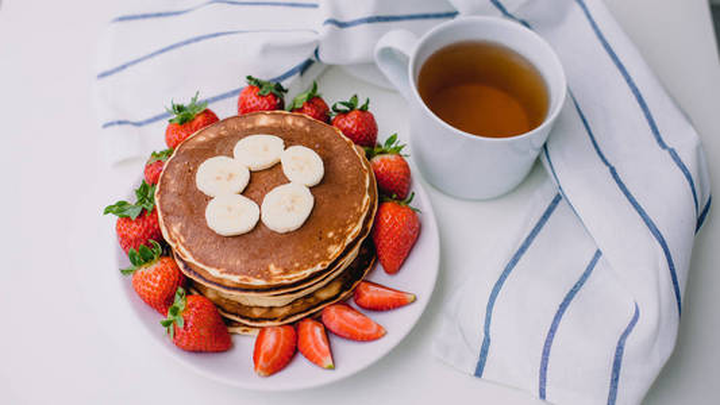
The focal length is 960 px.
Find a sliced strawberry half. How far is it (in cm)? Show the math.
Location: (350, 323)
Edges: (323, 312), (384, 335)
Size in pixels = sqrt((384 - 323)**2 + (335 - 312)**2) = 65 px
Actual size ~ 3.9 cm
Depth = focal length * actual size / size in pixels = 960 * 3.9 / 65 = 57.6 cm
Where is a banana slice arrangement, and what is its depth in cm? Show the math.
Location: (274, 203)
Edges: (207, 195), (324, 172)
Size in pixels = sqrt((324 - 207)**2 + (195 - 172)**2) = 119 px
Actual size ~ 7.2 cm
Depth = focal length * actual size / size in pixels = 960 * 7.2 / 119 = 58.1 cm
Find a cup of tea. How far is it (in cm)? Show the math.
Location: (476, 100)
Edges: (439, 24), (515, 186)
Size in pixels = sqrt((515 - 439)**2 + (186 - 24)**2) = 179 px
Actual size ~ 11.7 cm
Depth = focal length * actual size / size in pixels = 960 * 11.7 / 179 = 62.7 cm
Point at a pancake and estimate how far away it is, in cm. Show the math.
Location: (261, 242)
Edges: (161, 220), (374, 188)
Size in pixels = sqrt((374 - 161)**2 + (220 - 188)**2) = 215 px
Actual size ~ 12.9 cm
Depth = focal length * actual size / size in pixels = 960 * 12.9 / 215 = 57.6 cm
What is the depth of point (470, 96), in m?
0.64
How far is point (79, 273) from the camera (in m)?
0.62
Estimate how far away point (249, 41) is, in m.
0.67
